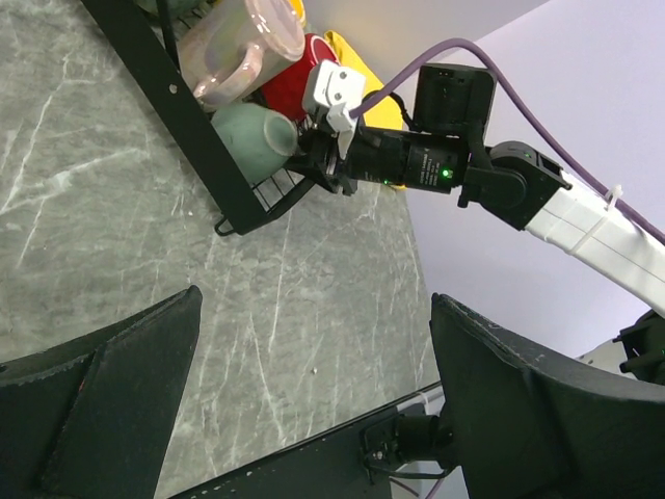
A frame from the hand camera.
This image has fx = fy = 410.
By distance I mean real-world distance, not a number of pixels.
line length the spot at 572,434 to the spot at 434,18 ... 93.7 centimeters
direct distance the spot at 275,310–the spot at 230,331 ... 7.6 centimeters
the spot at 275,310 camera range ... 48.7 centimeters
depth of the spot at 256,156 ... 42.7 centimeters
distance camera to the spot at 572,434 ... 6.1 centimeters
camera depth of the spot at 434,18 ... 82.8 centimeters
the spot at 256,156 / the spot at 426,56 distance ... 19.2 centimeters
